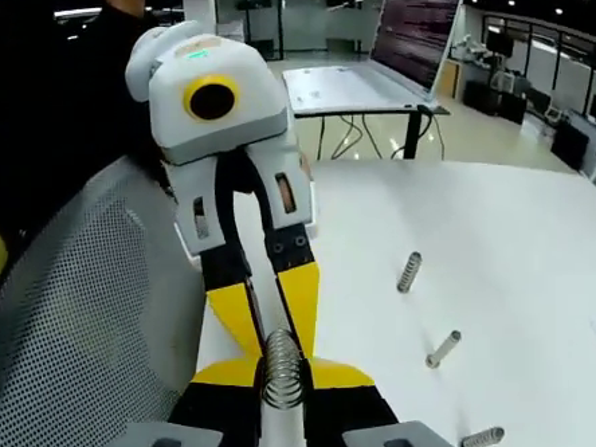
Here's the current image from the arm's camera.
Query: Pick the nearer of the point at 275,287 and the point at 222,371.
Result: point at 222,371
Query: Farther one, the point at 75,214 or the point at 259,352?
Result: point at 75,214
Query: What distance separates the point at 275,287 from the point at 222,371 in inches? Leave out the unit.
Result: 9.4
